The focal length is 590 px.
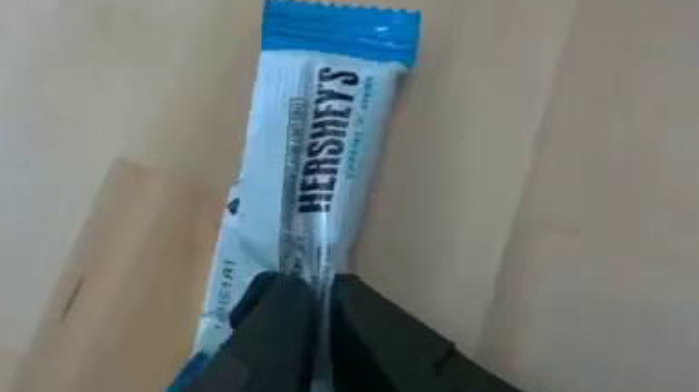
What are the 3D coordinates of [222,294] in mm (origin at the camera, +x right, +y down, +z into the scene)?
(-24, 19, 109)

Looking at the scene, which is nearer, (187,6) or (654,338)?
(654,338)

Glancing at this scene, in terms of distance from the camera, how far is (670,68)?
0.12 m

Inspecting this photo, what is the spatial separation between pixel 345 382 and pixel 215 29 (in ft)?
0.29

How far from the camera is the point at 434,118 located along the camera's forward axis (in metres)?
0.13

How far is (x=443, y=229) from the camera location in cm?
11.9

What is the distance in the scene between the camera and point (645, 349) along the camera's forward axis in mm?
109

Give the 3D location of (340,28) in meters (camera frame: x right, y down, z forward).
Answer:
(-0.002, -0.034, 0.120)

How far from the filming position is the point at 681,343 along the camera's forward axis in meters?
0.11

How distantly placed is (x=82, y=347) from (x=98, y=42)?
7.4cm

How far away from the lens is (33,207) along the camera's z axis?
128 mm

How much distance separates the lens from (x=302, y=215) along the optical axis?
4.34 inches

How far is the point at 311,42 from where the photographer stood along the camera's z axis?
11.9 cm

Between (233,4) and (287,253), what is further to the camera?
(233,4)

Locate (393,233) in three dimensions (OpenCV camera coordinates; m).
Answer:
(0.008, 0.007, 0.119)

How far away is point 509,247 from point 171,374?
0.231ft

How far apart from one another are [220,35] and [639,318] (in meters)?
0.10

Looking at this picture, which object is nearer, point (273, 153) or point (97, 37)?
point (273, 153)

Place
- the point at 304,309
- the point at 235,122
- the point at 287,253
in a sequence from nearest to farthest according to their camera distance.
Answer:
the point at 304,309
the point at 287,253
the point at 235,122

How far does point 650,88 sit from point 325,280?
0.07m

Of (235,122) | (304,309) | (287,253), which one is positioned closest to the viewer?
(304,309)

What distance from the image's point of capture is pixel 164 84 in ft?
0.44

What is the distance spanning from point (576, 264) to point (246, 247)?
61 mm
